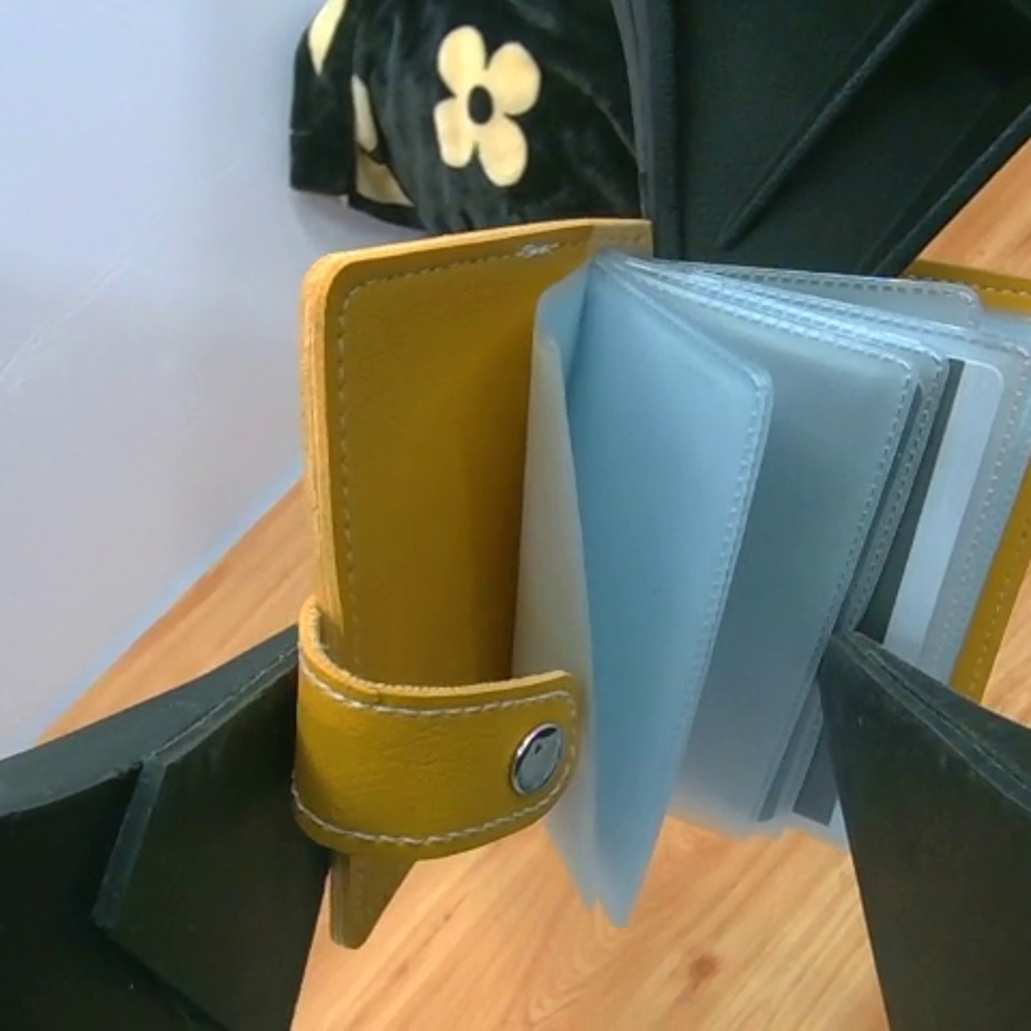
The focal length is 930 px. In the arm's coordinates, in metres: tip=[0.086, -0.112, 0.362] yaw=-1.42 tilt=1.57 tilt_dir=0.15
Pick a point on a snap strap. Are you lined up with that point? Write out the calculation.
Snap strap: at (430, 763)
Going straight down, the gripper lands at: (579, 640)
Error right in the picture: about 0.001 m
Error up in the picture: about -0.038 m
Picture right, in the arm's axes = (cos(yaw), sin(yaw)) = (cos(-1.42), sin(-1.42)) = (0.150, -0.989)
Picture up, in the arm's axes = (-sin(yaw), cos(yaw)) = (0.989, 0.150)
Move = error right * picture right + error up * picture up = 0.001 * (0.150, -0.989) + (-0.038) * (0.989, 0.150) = (-0.037, -0.007) m
Target = tip + move = (0.086, -0.112) + (-0.037, -0.007) = (0.049, -0.119) m
Length of the move = sqrt((-0.037)^2 + (-0.007)^2) = 0.038 m
Lined up (within 0.02 m)? 0.038 >= 0.02, so no
